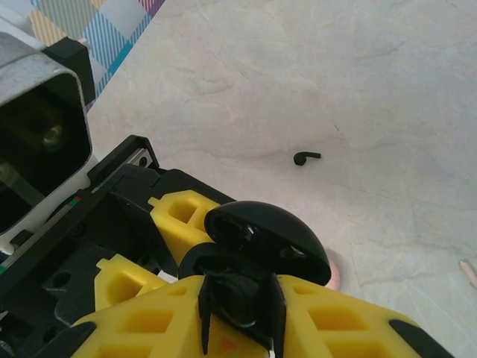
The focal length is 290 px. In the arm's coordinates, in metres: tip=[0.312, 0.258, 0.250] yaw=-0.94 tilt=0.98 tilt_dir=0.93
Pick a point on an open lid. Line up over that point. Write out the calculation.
Open lid: pixel (268, 235)
Where the gripper would land: (242, 291)
Error right in the picture: about 0.009 m
Error up in the picture: about 0.018 m
Picture right, in the arm's axes = (cos(yaw), sin(yaw)) = (cos(-0.94), sin(-0.94)) = (0.590, -0.808)
Picture up, in the arm's axes = (-sin(yaw), cos(yaw)) = (0.808, 0.590)
Move = error right * picture right + error up * picture up = 0.009 * (0.590, -0.808) + 0.018 * (0.808, 0.590) = (0.020, 0.003) m
New position = tip + move = (0.312, 0.258) + (0.020, 0.003) = (0.332, 0.261) m
Length of the move = sqrt(0.020^2 + 0.003^2) = 0.02022 m
Lined up already (within 0.02 m)? 0.02022 >= 0.02, so no
